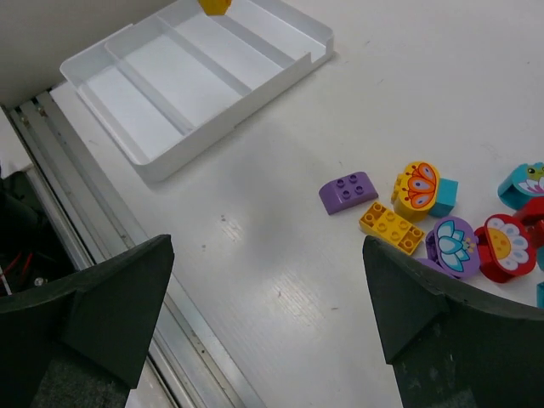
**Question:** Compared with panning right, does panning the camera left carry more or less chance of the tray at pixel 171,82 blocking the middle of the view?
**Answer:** More.

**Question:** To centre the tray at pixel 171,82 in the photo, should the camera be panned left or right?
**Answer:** Left.

